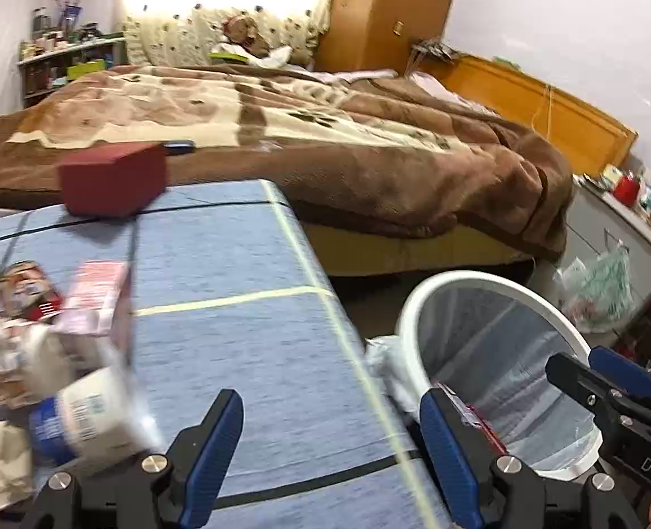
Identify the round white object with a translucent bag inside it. It is a trash bin with a plastic liner.
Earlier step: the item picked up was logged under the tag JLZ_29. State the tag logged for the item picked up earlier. JLZ_29
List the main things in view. In view are a bed with a brown blanket, a table with a blue cloth, a dark red box, a pink carton, other small packages, a lined white bin, a plastic bag, a shelf and black-and-blue gripper fingers.
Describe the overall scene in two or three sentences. A table covered with a blue checked cloth stands in a bedroom, with a dark red box and a cluster of small packages on it. A white bin with a liner sits beside the table, and a bed with a brown patterned blanket is behind them. Black gripper fingers with blue pads show along the bottom and right of the view.
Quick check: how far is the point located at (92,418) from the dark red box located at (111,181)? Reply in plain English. Straight-line distance, the point located at (92,418) to the dark red box located at (111,181): 24.8 cm.
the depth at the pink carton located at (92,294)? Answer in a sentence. The range from the camera to the pink carton located at (92,294) is 18.3 cm.
